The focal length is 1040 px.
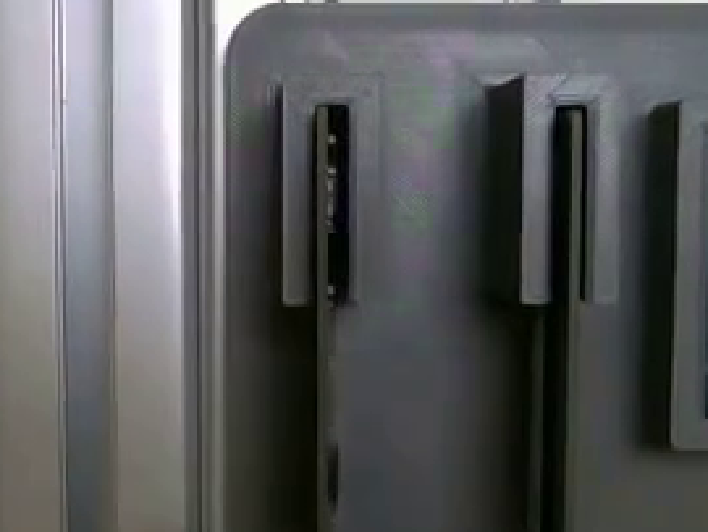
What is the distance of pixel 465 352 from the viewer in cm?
18.2

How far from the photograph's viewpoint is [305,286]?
16.8 cm

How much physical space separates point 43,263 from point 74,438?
0.033m

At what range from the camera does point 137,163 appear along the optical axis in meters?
0.184

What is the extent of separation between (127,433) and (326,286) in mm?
51

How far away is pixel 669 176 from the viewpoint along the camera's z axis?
0.176m

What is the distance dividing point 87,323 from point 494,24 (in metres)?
0.089

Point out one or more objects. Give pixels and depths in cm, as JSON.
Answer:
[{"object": "ram", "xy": [334, 210], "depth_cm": 16.4}]

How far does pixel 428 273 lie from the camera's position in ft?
0.595

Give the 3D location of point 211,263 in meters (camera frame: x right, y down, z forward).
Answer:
(-0.026, 0.000, 0.185)

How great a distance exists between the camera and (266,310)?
18.3cm

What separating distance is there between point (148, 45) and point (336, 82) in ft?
0.115

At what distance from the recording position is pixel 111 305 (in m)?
0.184

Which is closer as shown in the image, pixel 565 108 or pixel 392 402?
pixel 565 108

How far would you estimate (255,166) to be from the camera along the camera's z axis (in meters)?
0.181

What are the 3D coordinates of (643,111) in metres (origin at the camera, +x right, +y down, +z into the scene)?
(0.049, -0.026, 0.182)
